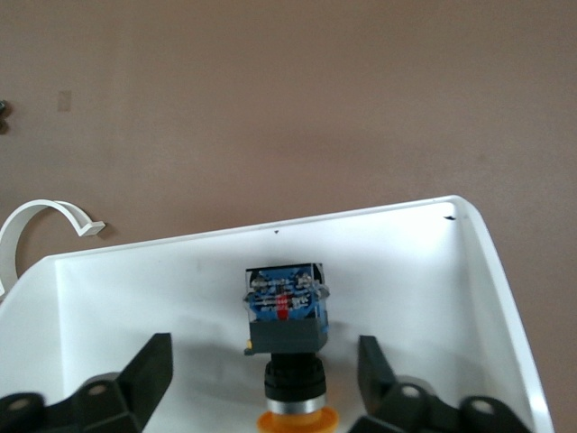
- The drawer seen at (135, 297) is on the left or the right of the end effector?
- left
- What is the fingertip distance to the yellow button seen at (285, 338)?
- 0.022 metres
- Ignoring left-right and up-down, how far ahead of the fingers along the gripper's axis is the drawer seen at (135, 297)?
- 0.043 metres
- Report the drawer seen at (135, 297)'s offset above or below the gripper's aim line in the end effector's frame.
- 0.008 metres up
